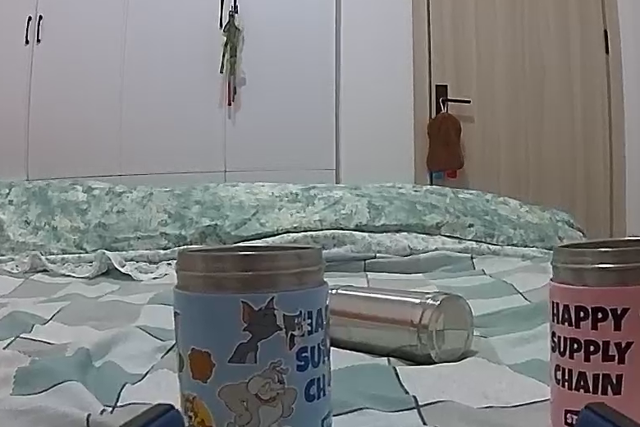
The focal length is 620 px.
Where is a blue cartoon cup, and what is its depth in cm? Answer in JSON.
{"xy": [249, 307], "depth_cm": 28.2}
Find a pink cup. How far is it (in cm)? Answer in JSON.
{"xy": [619, 296], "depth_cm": 28.9}
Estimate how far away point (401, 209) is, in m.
1.216
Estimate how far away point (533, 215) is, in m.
1.306
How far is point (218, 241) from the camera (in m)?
1.130
